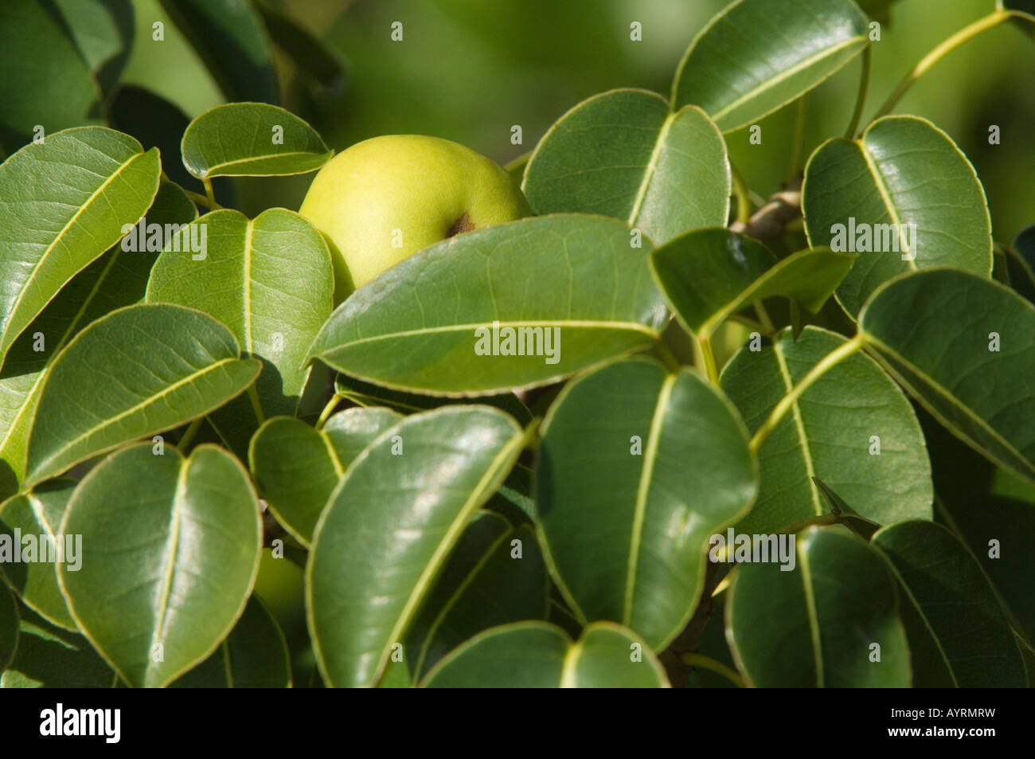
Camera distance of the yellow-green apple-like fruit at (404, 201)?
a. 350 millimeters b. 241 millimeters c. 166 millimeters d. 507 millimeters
b.

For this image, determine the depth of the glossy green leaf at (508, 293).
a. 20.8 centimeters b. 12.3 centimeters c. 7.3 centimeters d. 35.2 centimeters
a.

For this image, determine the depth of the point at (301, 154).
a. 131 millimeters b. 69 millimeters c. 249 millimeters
c.

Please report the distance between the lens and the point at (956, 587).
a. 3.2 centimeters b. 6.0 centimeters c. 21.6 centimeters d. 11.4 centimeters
c.

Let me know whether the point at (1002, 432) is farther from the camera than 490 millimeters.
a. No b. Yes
a.

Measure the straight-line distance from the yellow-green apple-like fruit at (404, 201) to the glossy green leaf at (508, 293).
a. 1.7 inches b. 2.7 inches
a.

